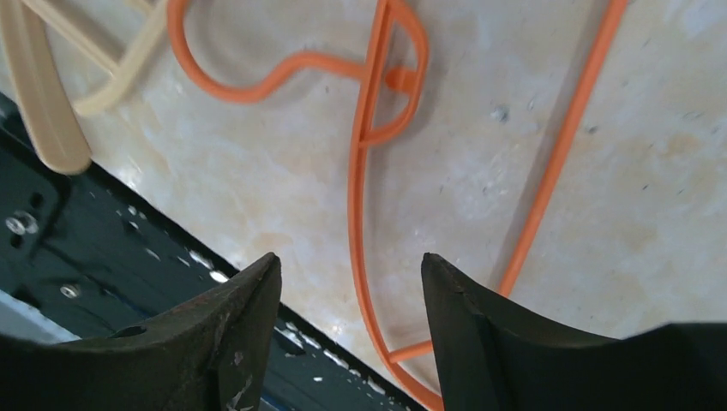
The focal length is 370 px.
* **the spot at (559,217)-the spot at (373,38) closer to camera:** The spot at (373,38).
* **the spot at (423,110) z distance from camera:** 18.0 cm.
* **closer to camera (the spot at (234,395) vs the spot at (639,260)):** The spot at (234,395).
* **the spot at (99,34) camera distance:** 18.3 cm.
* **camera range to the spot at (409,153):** 18.8 cm.
